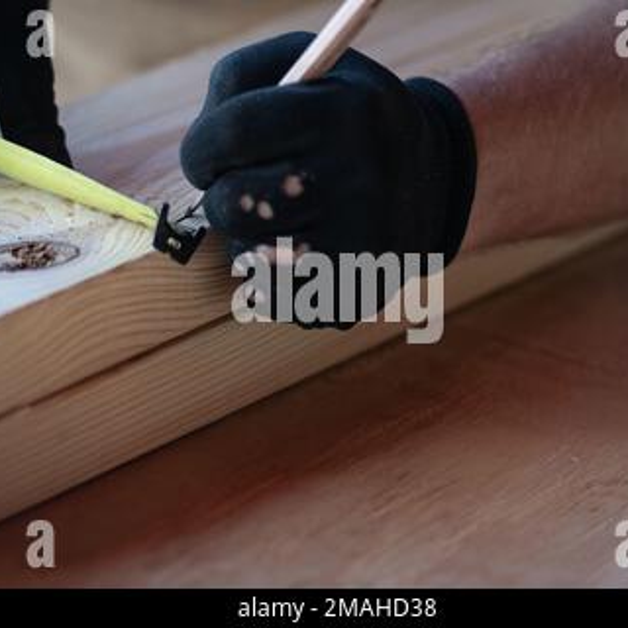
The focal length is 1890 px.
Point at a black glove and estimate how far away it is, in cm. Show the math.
Location: (332, 156)
Edge pixels: (191, 128), (473, 187)
Size in pixels = sqrt((473 - 191)**2 + (187 - 128)**2) = 288 px
True size ~ 12.2 cm
Distance = focal length * true size / size in pixels = 1890 * 12.2 / 288 = 80.1 cm
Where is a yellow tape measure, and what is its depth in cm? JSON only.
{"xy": [50, 175], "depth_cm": 87.7}
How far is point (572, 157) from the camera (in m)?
0.949
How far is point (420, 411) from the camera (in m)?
0.891
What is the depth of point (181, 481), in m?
0.848
